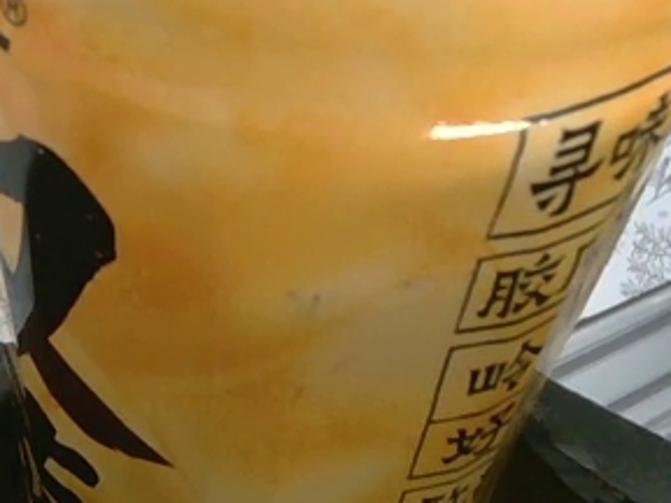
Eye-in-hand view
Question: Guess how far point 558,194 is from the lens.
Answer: 2.5 inches.

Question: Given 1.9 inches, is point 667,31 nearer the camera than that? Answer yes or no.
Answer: No.

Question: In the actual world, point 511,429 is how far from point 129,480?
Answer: 1.5 inches.

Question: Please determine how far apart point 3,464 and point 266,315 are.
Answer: 2.0 inches.

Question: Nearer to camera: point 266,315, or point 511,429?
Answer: Point 266,315.

